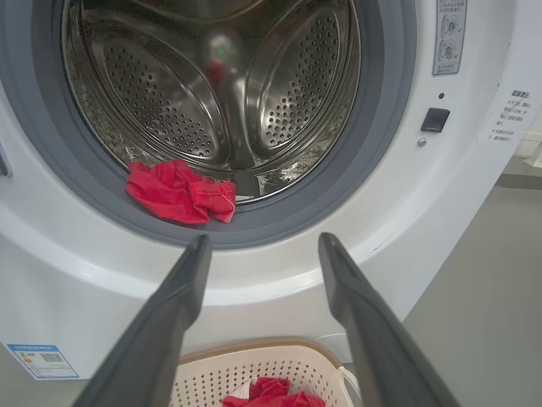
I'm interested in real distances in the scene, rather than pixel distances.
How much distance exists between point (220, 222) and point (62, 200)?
0.159m

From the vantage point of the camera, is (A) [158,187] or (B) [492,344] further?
(B) [492,344]

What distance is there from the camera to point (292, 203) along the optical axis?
0.323m

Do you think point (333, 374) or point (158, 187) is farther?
point (333, 374)

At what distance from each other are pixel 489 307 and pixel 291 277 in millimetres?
596

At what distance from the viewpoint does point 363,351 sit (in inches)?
2.60

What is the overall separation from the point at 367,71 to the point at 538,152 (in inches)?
58.25

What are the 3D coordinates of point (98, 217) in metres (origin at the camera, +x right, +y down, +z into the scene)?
(-0.175, 0.015, 0.274)

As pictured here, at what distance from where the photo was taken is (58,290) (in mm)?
302

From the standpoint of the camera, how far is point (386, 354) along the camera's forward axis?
0.198 feet

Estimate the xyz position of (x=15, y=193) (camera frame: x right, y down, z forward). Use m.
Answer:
(-0.239, -0.010, 0.245)

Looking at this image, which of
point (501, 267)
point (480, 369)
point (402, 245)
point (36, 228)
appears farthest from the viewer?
point (501, 267)

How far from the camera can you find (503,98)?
0.235 metres

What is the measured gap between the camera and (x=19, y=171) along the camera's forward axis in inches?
9.26

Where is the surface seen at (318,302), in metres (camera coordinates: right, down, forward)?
(0.061, 0.130, 0.367)

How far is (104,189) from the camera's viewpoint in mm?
264

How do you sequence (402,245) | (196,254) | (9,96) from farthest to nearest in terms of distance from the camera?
(402,245) > (9,96) > (196,254)

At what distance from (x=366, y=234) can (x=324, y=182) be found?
0.082 m

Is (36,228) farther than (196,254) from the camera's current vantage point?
Yes

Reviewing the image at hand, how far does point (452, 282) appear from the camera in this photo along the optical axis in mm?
708

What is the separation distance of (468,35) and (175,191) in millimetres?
305

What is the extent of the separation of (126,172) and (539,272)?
104.8 centimetres

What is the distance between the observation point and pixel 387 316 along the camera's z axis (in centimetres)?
6.8
